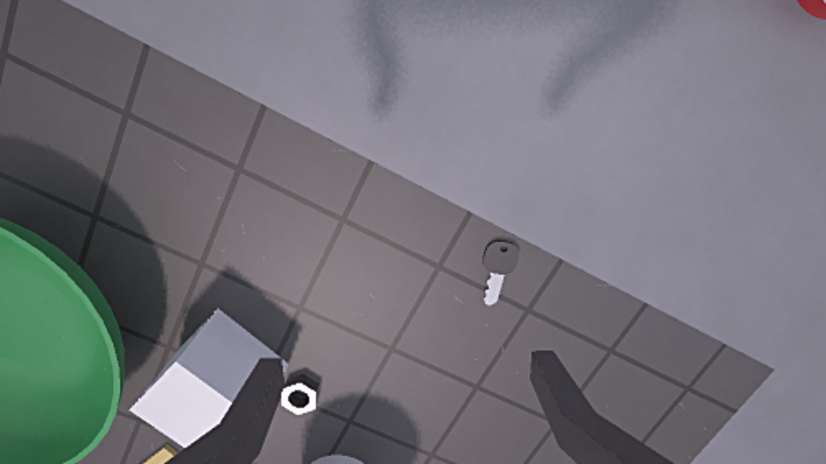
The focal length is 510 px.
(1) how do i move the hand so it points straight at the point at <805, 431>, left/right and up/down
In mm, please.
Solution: 253 to the right and 131 down
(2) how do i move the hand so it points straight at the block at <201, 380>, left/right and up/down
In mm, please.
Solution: 95 to the left and 52 down
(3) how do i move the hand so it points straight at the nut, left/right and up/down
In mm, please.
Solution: 65 to the left and 101 down
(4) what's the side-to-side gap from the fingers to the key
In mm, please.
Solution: 51 to the right
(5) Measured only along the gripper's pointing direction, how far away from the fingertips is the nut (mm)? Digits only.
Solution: 130
